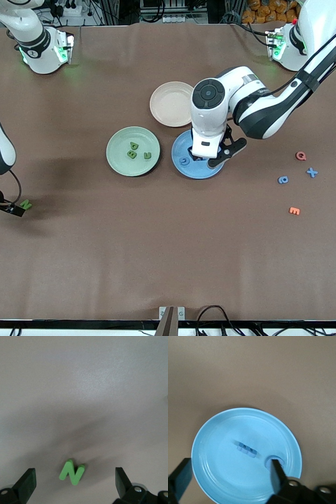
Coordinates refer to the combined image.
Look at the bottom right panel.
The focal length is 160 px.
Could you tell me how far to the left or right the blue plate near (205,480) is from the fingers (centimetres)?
left by 5.9 centimetres

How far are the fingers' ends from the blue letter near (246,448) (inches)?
4.8 inches

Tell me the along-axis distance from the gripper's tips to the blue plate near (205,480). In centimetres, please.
12.6 centimetres

